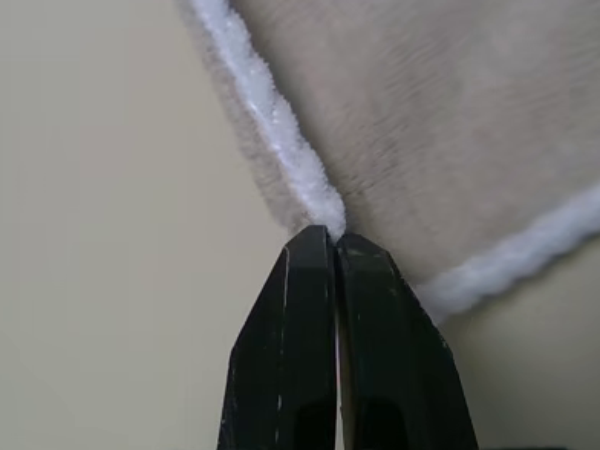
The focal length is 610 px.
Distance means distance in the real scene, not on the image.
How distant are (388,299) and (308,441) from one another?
28mm

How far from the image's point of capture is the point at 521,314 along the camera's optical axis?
0.16 metres

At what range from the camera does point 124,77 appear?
0.18m

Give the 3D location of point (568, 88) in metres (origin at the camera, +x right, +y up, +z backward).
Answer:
(0.062, 0.032, -0.141)

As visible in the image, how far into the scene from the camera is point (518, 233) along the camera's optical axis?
0.14 metres

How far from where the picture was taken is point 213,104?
7.18 inches

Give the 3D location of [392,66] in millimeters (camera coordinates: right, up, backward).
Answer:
(23, 39, -147)

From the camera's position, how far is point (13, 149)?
0.19 m

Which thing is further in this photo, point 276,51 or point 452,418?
point 276,51

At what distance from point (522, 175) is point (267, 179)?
0.205 feet

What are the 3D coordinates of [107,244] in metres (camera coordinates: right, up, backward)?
(-0.059, -0.006, -0.180)

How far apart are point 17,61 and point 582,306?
18.5cm

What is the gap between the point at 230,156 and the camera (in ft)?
0.59

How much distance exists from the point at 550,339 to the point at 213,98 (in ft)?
0.38

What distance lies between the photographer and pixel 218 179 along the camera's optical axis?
0.588 feet

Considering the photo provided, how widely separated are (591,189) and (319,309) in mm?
82

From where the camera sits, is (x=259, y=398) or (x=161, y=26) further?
(x=161, y=26)

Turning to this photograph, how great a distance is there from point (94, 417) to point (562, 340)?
0.13 meters

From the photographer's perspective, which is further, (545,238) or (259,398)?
(545,238)

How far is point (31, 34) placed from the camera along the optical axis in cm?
19.0

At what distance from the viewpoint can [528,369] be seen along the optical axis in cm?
16.1
